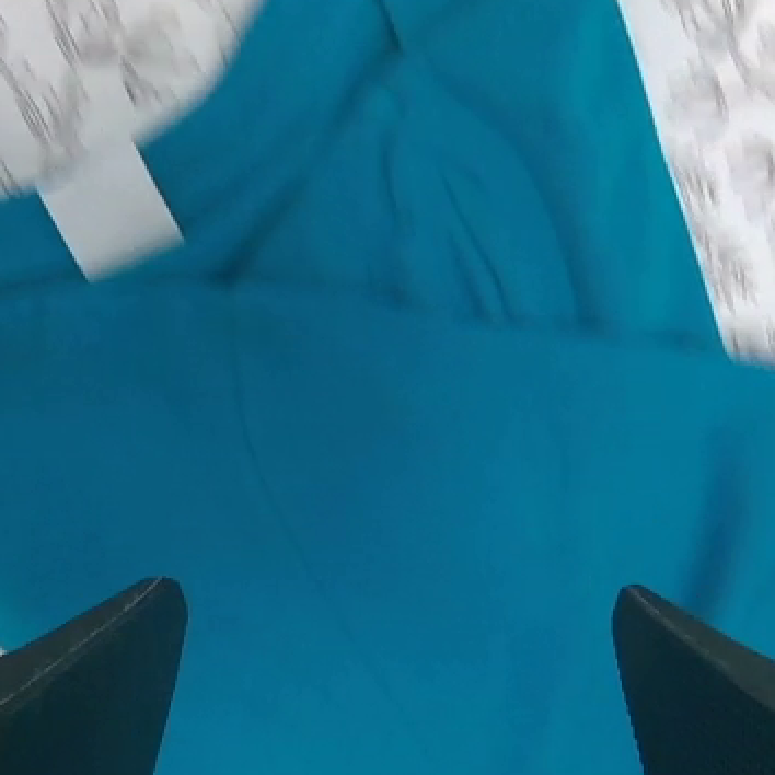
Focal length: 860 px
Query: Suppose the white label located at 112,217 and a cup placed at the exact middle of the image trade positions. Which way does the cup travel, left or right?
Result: left
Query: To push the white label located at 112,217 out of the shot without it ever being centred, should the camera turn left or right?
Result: right
